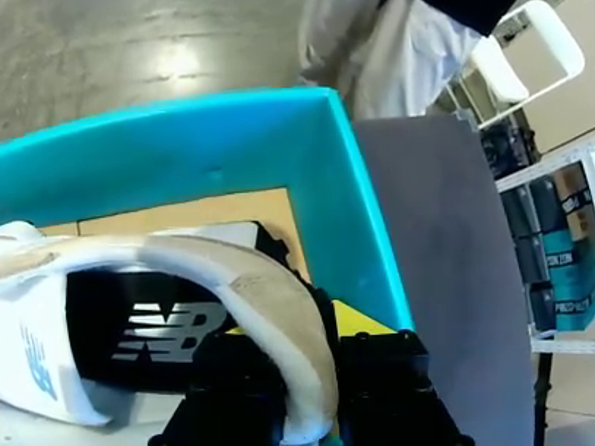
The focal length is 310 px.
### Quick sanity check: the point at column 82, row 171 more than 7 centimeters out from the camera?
Yes

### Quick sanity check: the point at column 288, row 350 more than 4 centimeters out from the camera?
Yes

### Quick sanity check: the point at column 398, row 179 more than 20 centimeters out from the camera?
Yes

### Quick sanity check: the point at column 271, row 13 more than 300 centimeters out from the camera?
No

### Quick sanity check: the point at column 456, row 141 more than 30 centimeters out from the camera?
Yes

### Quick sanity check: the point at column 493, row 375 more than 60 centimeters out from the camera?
No

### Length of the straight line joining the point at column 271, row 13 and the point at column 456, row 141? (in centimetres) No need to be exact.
135

